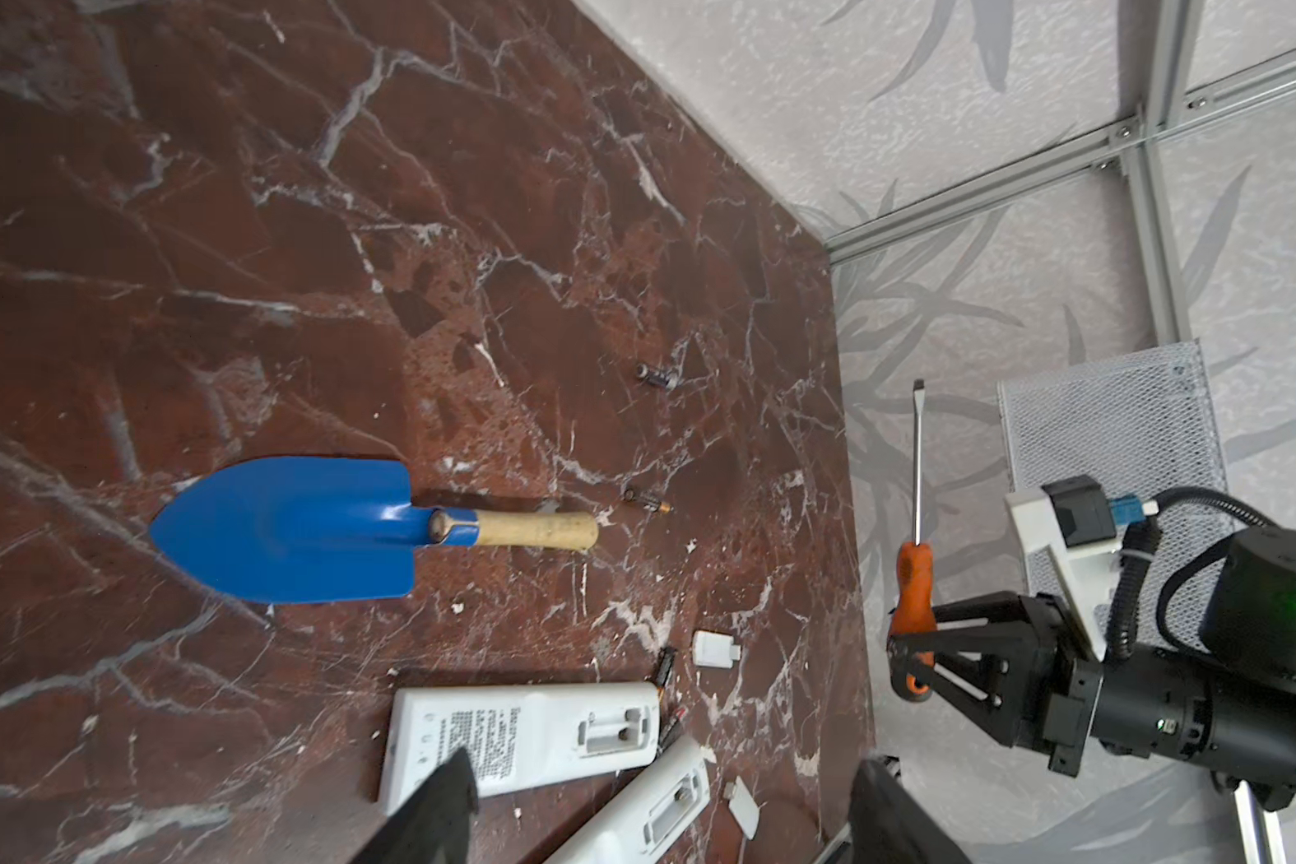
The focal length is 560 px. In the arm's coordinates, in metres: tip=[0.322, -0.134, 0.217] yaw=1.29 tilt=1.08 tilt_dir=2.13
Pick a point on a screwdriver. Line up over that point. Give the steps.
Screwdriver: pixel (912, 617)
Spot straight below the gripper: (246, 705)
Gap right in the image ≈ 0.317 m
Gap up in the image ≈ 0.032 m
Image right, in the arm's axes = (cos(yaw), sin(yaw)) = (cos(1.29), sin(1.29)) = (0.277, 0.961)
Image up, in the arm's axes = (-sin(yaw), cos(yaw)) = (-0.961, 0.277)
Move = gap right * image right + gap up * image up = 0.317 * (0.277, 0.961) + 0.032 * (-0.961, 0.277) = (0.057, 0.314) m
Target = tip + move = (0.322, -0.134) + (0.057, 0.314) = (0.379, 0.180) m
Distance to move = sqrt(0.057^2 + 0.314^2) = 0.319 m
Already lined up (within 0.02 m)? 0.319 >= 0.02, so no
